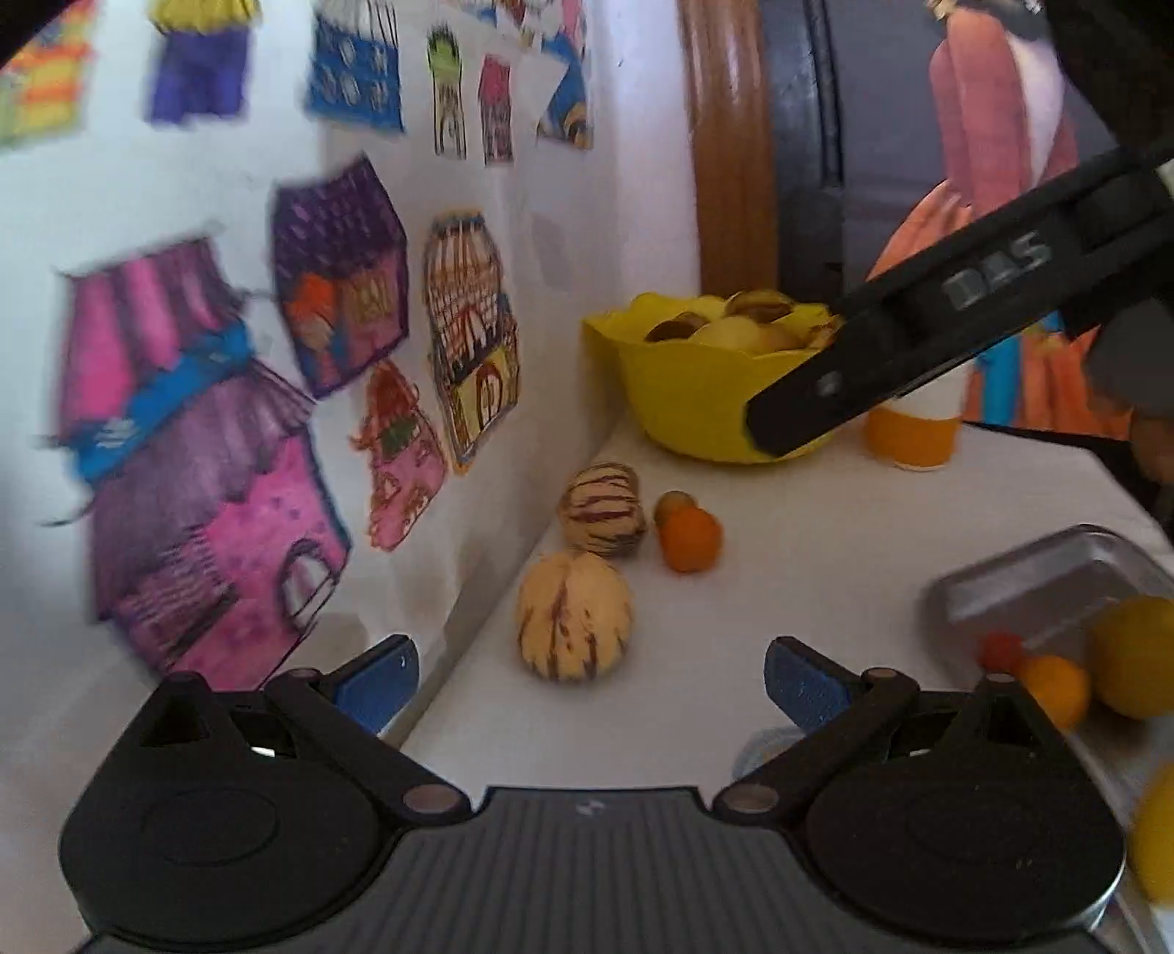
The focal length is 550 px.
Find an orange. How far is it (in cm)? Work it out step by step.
Position in the image: (690, 531)
Edge pixels: (690, 506), (690, 572)
Size in the image = 572 - 506 = 66 px
Actual size: about 3.4 cm
Depth = focal length * actual size / size in the image = 550 * 3.4 / 66 = 28.3 cm
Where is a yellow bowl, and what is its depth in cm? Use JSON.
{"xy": [690, 392], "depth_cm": 33.1}
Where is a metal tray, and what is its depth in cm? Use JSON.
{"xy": [1041, 591], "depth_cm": 22.6}
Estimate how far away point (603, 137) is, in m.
0.377
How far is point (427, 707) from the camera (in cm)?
20.0
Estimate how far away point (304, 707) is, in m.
0.081
